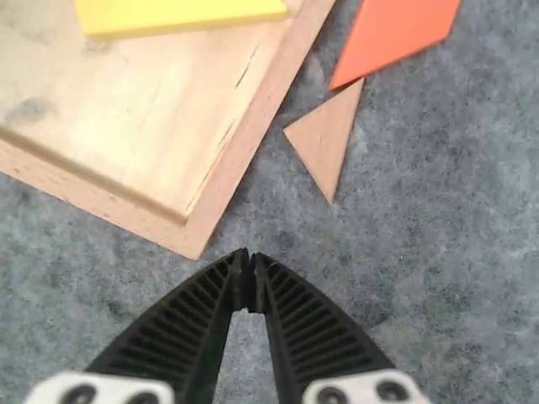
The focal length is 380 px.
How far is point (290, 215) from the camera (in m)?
0.152
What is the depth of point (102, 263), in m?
0.143
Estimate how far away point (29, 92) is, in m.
0.131
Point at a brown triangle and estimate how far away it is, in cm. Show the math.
Location: (327, 143)
Edge pixels: (288, 125), (348, 140)
Size in pixels = √((348 - 288)² + (140 - 125)²) = 62 px
True size ≈ 2.4 cm
Depth = focal length × true size / size in pixels = 380 × 2.4 / 62 = 14.7 cm
